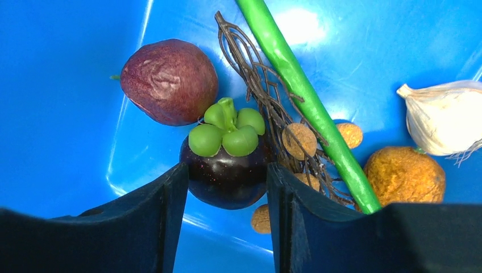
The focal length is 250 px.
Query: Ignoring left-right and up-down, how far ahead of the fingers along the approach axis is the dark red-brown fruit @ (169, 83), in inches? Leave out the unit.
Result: 1.3
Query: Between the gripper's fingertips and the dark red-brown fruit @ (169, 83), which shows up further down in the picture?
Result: the gripper's fingertips
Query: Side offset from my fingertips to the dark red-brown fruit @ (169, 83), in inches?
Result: left 1.3
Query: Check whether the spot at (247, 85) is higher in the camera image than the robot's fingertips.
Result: yes
